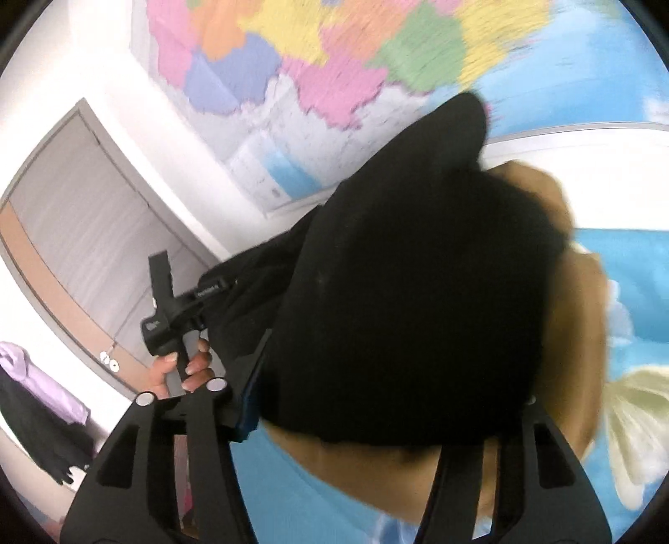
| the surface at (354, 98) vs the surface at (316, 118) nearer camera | the surface at (354, 98) |
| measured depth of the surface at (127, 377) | 0.749 m |
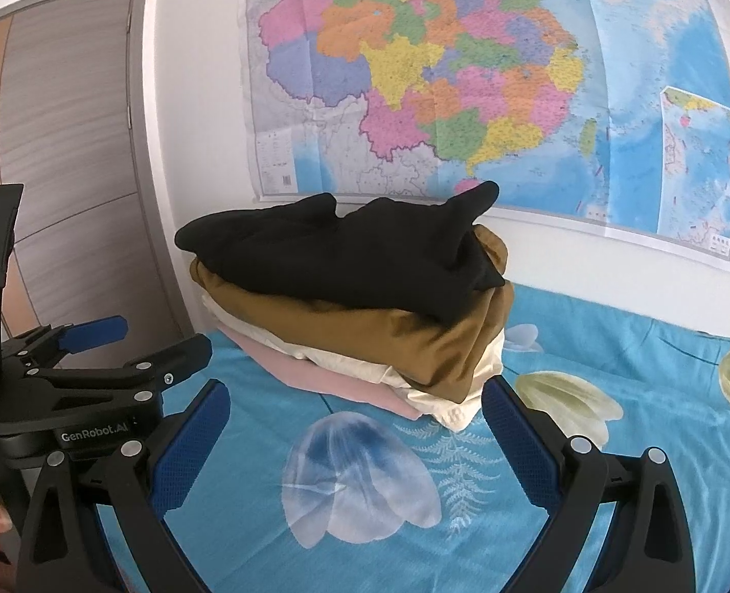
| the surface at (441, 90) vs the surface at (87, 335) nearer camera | the surface at (87, 335) |
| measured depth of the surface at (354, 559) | 0.174 m |
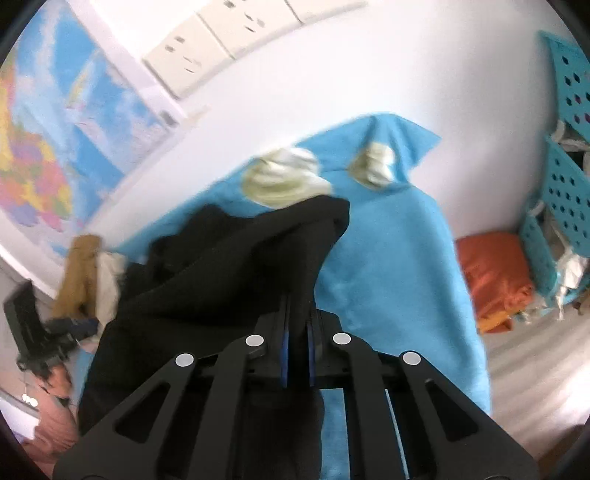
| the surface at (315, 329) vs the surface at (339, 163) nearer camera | the surface at (315, 329) |
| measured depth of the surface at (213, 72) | 0.189 m |
